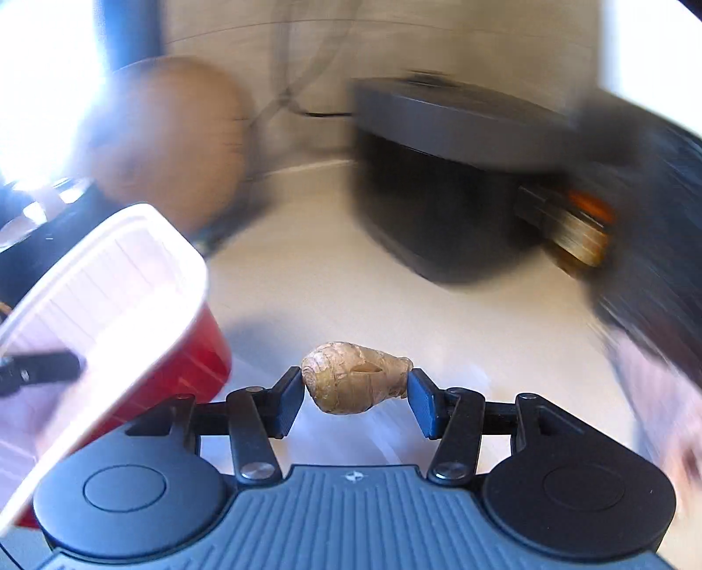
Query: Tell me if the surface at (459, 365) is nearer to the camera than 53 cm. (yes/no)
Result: yes
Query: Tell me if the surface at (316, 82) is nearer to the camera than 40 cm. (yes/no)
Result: no
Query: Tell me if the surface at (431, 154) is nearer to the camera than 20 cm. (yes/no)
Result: no
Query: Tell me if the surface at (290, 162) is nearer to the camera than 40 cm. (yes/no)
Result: no
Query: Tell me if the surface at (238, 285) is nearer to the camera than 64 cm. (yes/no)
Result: yes
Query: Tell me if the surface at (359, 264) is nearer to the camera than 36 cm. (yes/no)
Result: no
